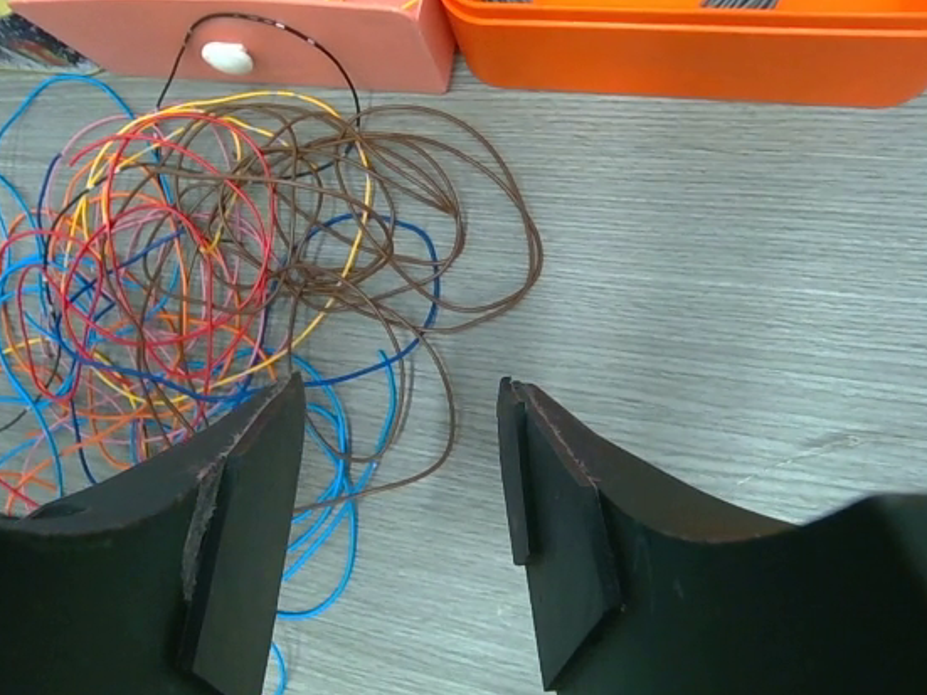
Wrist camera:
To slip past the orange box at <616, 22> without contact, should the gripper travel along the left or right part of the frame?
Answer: left
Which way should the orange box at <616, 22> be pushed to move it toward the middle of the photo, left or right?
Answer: left
